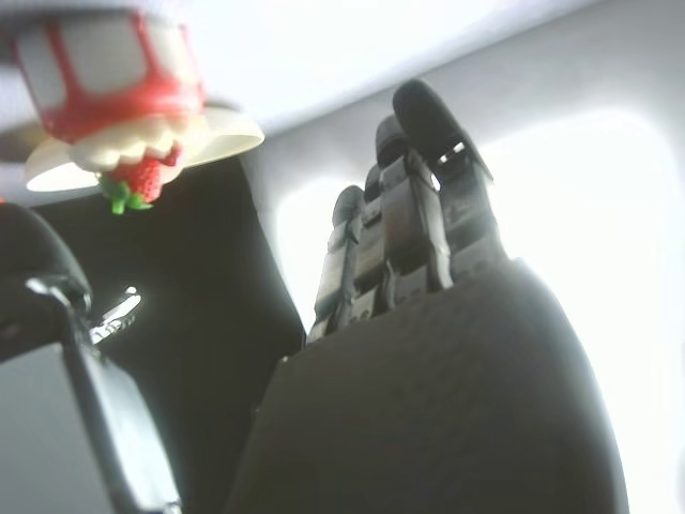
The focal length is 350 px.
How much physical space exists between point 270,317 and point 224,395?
0.217m

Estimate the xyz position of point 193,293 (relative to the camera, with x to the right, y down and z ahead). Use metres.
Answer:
(-0.404, 0.048, 0.822)

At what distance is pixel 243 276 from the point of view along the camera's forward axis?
2.743 feet

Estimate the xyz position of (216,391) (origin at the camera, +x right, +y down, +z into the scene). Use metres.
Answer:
(-0.357, 0.282, 0.842)

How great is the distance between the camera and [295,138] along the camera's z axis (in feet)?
1.821

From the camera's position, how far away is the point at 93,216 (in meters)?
0.781

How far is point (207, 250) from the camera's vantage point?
0.822 m

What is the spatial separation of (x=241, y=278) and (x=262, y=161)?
0.316 metres

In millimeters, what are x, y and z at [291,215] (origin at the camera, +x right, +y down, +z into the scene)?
(-133, -102, 625)

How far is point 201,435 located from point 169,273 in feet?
1.290

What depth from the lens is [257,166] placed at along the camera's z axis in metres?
0.646

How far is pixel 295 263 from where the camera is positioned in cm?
66.3

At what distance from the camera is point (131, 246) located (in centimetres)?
79.5

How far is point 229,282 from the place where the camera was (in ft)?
2.731

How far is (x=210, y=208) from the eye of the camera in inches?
32.25
